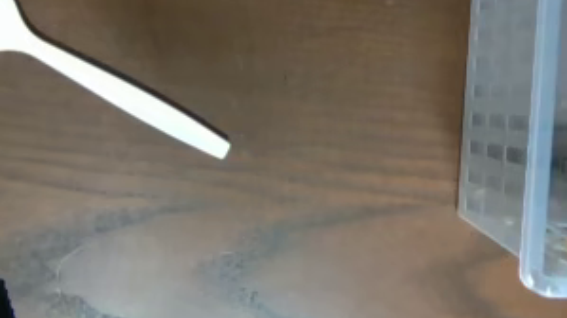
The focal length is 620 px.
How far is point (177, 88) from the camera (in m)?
0.283
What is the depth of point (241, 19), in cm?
28.8
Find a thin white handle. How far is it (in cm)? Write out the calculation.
Location: (101, 82)
Edges: (30, 43), (226, 151)
Size in pixels = √((226 - 30)² + (151 - 43)²) = 224 px
Actual size ≈ 10.0 cm
Distance from the camera = focal length × actual size / size in pixels = 620 × 10.0 / 224 = 27.7 cm
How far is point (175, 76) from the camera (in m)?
0.283
